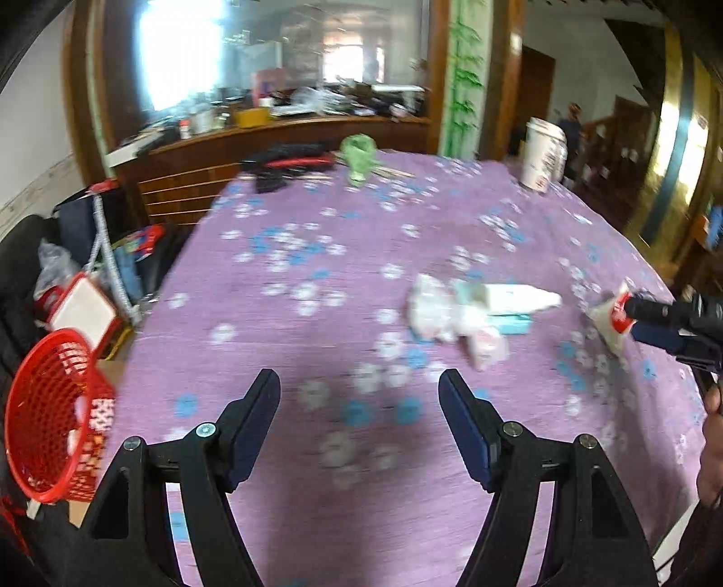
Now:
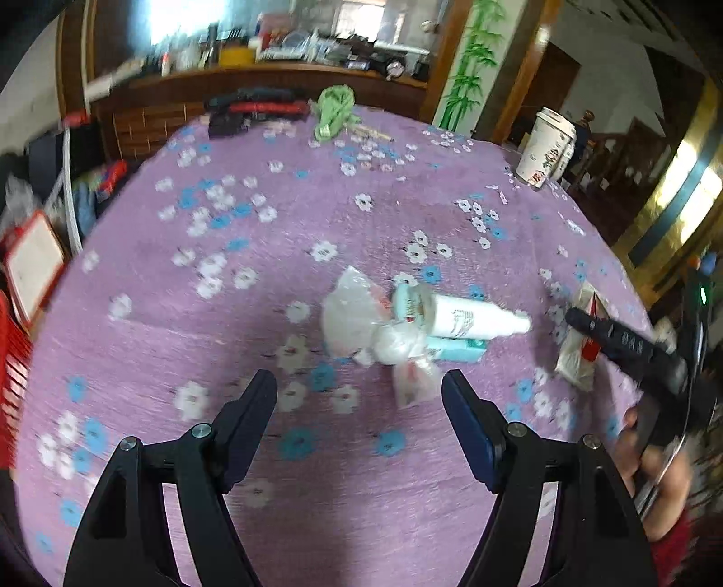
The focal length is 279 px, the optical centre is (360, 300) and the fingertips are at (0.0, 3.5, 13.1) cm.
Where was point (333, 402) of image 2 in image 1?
[425, 375]
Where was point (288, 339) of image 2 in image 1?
[383, 336]
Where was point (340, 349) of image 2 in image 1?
[430, 331]
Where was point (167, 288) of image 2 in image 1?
[267, 313]
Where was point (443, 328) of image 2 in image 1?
[497, 308]
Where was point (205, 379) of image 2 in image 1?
[322, 376]
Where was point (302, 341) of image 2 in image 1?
[395, 335]
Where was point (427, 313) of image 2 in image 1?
[484, 298]
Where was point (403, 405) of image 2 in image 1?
[481, 368]
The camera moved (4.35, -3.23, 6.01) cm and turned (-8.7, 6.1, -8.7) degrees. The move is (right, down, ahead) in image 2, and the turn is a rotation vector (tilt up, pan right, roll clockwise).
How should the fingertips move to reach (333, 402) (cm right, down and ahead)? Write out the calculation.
Match in image 1: (425, 375)
Lens distortion: small
With the camera's turn undone = (425, 375) rotated by (8.7, -6.1, 8.7) degrees = (385, 337)
Disparity in y = 337 - 402 = -65 px
Pixels from centre = 337 - 300 = 37 px
Depth = (focal length * move down - pixels from centre * move ahead) / disparity = (279 * (-3.23) - 37 * 6.01) / (-65) = (-901.17 - 222.37) / (-65) = -1123.54 / (-65) = 17.3 cm
Right of the camera: about -1.7 cm
Down from the camera: about 6.6 cm
Offset = (right, down, depth) - fingertips = (-1.7, 6.6, 17.3) - (0.0, 3.5, 13.1) = (-1.7, 3.1, 4.2) cm
If I closed now, would that point be between the fingertips? no
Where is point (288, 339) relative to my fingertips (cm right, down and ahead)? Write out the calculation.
Match in image 1: (383, 336)
Lens distortion: small
With the camera's turn undone = (383, 336) rotated by (8.7, -6.1, 8.7) degrees = (351, 294)
Disparity in x = 351 - 288 = 63 px
Pixels from centre = 351 - 360 = -9 px
Depth = (focal length * move right - pixels from centre * move ahead) / disparity = (279 * 4.35 - (-9) * 6.01) / 63 = (1213.65 - (-54.09)) / 63 = 1267.74 / 63 = 20.1 cm
Right of the camera: about -5.3 cm
Down from the camera: about 2.9 cm
Offset = (right, down, depth) - fingertips = (-5.3, 2.9, 20.1) - (0.0, 3.5, 13.1) = (-5.3, -0.6, 7.0) cm
If I closed now, would that point be between the fingertips? no
